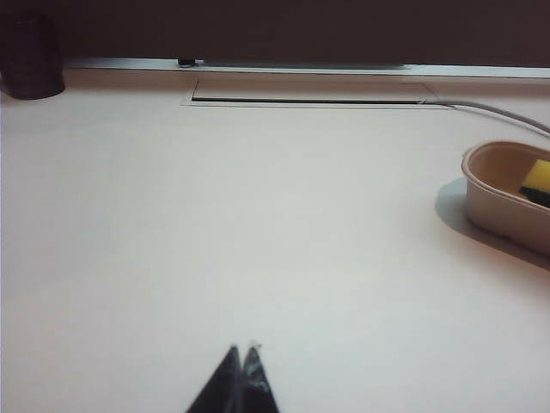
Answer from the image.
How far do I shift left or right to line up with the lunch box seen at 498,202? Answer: Right by 0.18 m.
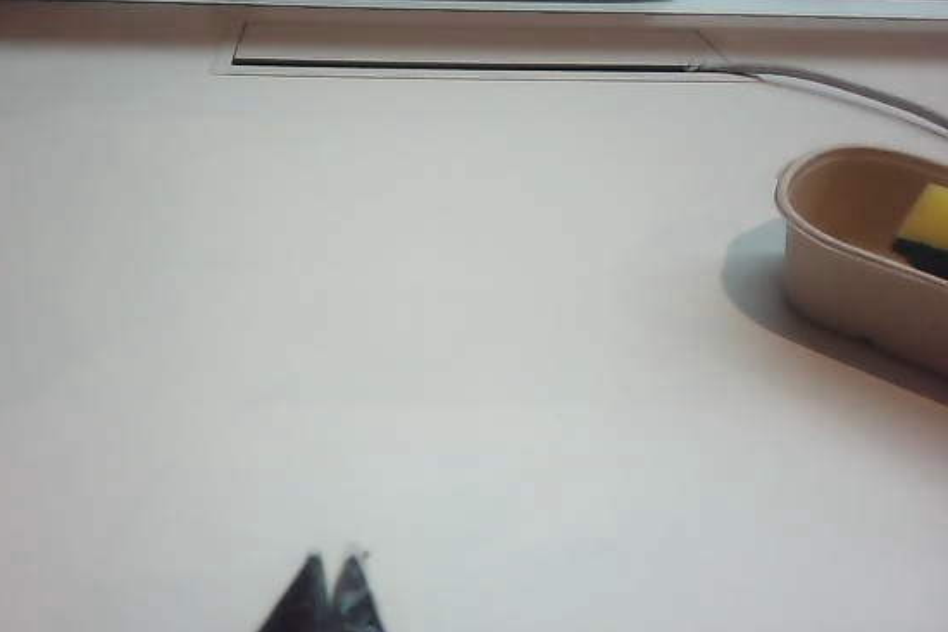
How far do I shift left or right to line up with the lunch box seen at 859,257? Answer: Right by 0.18 m.
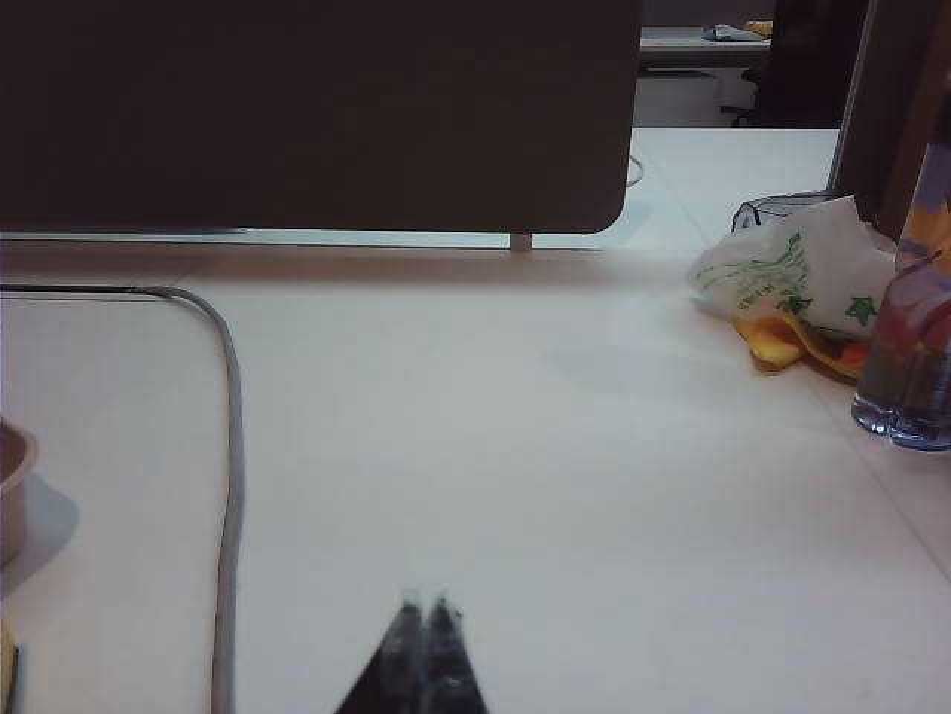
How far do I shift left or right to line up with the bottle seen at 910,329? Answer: Right by 0.23 m.
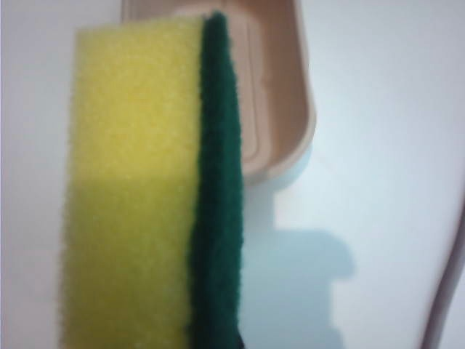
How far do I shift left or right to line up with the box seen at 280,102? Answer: Right by 0.04 m.
